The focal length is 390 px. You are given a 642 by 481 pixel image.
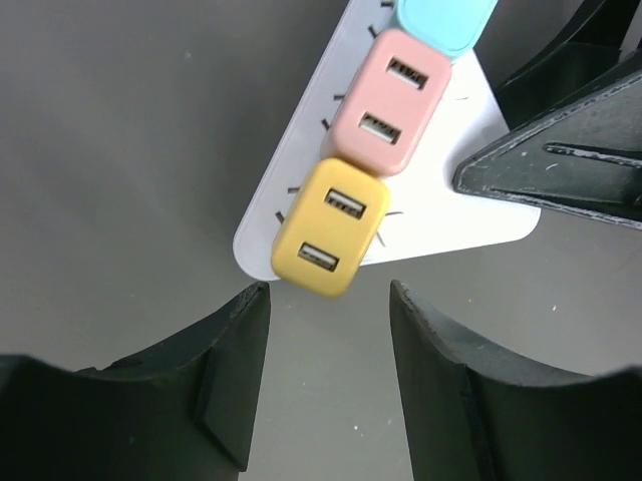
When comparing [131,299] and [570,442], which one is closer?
[570,442]

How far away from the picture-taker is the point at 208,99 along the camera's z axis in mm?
172

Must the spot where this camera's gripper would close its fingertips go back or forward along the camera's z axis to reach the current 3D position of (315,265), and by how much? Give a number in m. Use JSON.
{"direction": "back", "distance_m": 0.029}

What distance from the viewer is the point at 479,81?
15.9 cm

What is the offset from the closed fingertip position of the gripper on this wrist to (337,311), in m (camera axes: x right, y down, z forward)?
(0.005, 0.018, 0.060)

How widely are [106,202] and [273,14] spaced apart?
0.364 ft

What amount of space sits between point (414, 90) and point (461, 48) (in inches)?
0.83

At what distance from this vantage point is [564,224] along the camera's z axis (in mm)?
242

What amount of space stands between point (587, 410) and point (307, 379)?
0.184 m

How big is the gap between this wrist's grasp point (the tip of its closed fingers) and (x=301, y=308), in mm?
58

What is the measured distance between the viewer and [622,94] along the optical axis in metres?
0.136

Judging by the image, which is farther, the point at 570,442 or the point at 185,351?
the point at 185,351

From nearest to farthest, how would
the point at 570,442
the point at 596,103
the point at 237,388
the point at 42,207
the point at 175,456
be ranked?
the point at 570,442
the point at 175,456
the point at 237,388
the point at 596,103
the point at 42,207

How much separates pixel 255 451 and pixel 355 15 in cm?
21.5

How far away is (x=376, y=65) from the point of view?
0.367 feet

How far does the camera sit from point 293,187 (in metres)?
0.152

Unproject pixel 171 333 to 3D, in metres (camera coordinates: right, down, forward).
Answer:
(-0.074, 0.044, 0.187)

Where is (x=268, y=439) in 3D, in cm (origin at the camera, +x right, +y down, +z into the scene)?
(-3.2, 10.8, 21.2)

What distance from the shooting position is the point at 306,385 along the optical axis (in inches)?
8.37

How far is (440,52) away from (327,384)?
0.172 meters

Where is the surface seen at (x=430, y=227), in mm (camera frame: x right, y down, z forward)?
(44, -6, 165)

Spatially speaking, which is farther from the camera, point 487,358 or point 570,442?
point 487,358

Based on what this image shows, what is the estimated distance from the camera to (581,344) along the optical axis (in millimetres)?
266

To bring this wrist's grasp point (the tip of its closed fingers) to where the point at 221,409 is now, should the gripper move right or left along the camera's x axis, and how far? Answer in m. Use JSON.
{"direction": "left", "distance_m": 0.024}

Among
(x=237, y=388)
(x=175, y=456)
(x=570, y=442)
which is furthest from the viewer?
(x=237, y=388)

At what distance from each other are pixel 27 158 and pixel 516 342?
0.911ft

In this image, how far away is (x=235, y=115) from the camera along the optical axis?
177 millimetres
